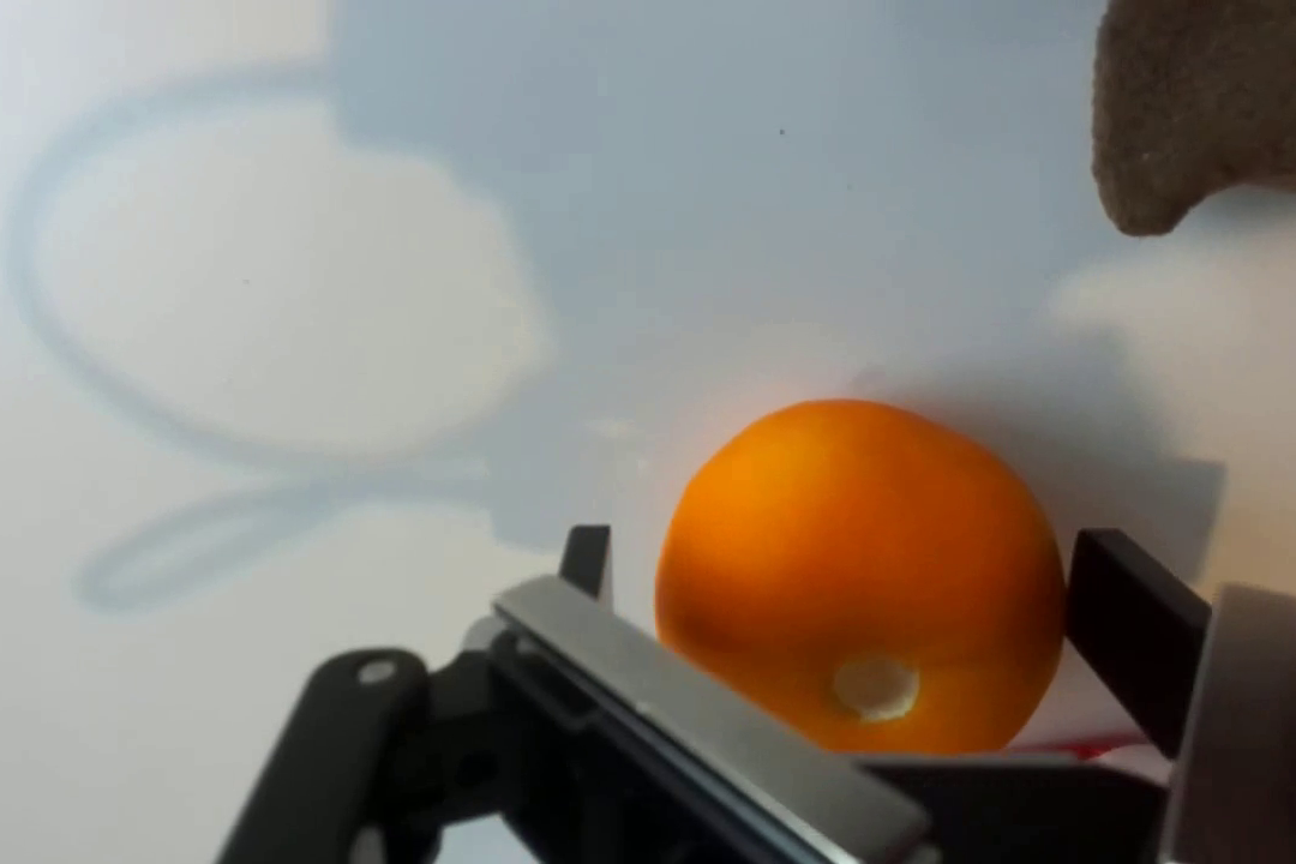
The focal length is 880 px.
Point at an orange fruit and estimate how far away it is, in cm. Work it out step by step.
Location: (861, 517)
Edges: (697, 473), (1049, 684)
Size in pixels = sqrt((1049 - 697)^2 + (684 - 473)^2) = 410 px
Actual size: about 7.4 cm
Distance from the camera = focal length * actual size / size in pixels = 880 * 7.4 / 410 = 15.9 cm
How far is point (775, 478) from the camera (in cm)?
15.5
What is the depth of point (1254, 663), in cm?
10.6
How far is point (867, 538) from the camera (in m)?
0.149
